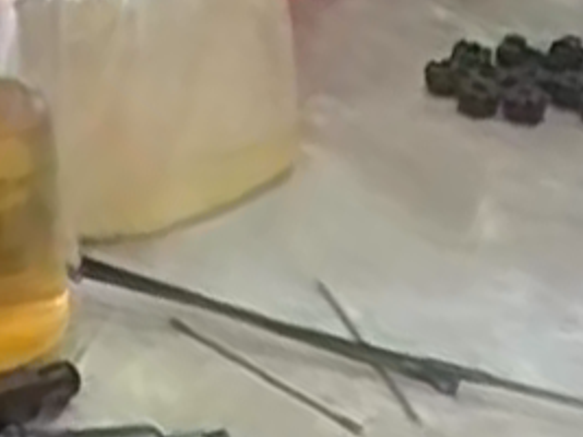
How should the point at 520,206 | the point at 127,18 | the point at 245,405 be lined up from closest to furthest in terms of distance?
the point at 245,405
the point at 127,18
the point at 520,206

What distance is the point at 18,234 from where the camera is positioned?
0.481 m

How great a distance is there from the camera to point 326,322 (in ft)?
1.733

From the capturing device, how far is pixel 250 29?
58.2 centimetres

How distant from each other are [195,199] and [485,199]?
11.8 centimetres

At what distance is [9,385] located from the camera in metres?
0.463

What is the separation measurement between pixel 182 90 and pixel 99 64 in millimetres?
39

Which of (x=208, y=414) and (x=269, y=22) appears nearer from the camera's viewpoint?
(x=208, y=414)

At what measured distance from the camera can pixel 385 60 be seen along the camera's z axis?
0.701m

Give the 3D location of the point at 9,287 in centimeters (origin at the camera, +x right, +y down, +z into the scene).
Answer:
(-9.0, 2.2, 49.1)

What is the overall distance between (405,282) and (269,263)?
51mm

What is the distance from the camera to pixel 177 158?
1.911 feet

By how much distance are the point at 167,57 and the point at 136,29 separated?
19 millimetres

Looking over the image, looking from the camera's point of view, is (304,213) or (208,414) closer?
(208,414)

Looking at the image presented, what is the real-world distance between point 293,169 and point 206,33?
0.262ft

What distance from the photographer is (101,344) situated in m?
0.519

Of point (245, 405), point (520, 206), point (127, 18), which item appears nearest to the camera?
point (245, 405)

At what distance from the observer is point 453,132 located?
0.659 meters

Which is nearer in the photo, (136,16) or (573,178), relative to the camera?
(136,16)

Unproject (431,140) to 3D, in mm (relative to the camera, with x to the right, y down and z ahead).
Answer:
(60, -33, 650)

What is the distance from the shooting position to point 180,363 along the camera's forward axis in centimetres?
51.4

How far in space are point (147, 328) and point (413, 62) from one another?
0.758 feet

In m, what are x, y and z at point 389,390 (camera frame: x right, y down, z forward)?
(0.032, 0.056, 0.496)
